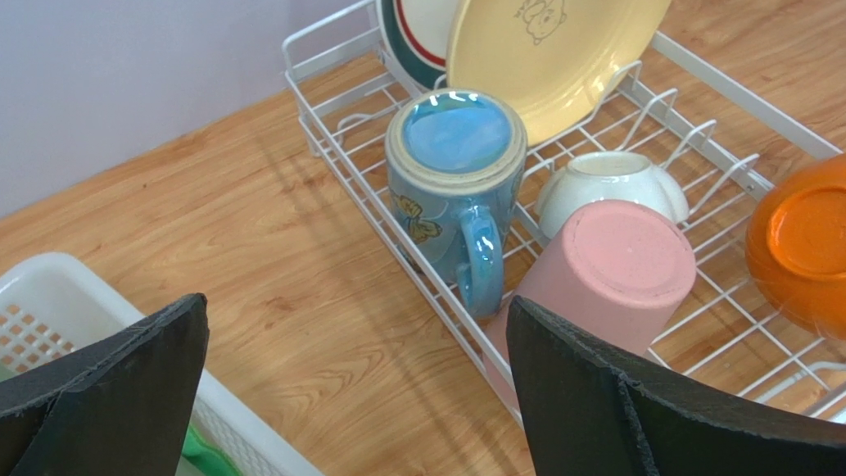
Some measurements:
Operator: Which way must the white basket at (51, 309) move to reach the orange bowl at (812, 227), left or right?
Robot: right
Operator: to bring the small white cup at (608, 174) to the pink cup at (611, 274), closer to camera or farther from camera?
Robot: closer
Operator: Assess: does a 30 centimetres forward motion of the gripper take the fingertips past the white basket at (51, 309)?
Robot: yes
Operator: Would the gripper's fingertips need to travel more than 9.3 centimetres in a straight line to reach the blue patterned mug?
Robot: yes
